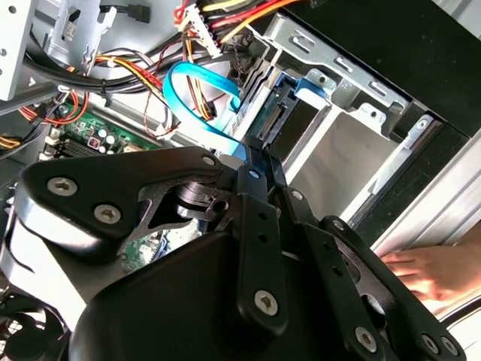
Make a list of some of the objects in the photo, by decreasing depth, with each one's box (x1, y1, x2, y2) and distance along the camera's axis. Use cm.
1. green circuit board: [121, 233, 162, 273]; 37.3 cm
2. black computer fan: [0, 293, 70, 361]; 31.1 cm
3. green circuit board: [62, 113, 158, 153]; 30.1 cm
4. black cable connector: [127, 5, 151, 23]; 26.9 cm
5. black cable bundle: [23, 34, 235, 94]; 19.8 cm
6. white power connector: [186, 4, 222, 59]; 12.2 cm

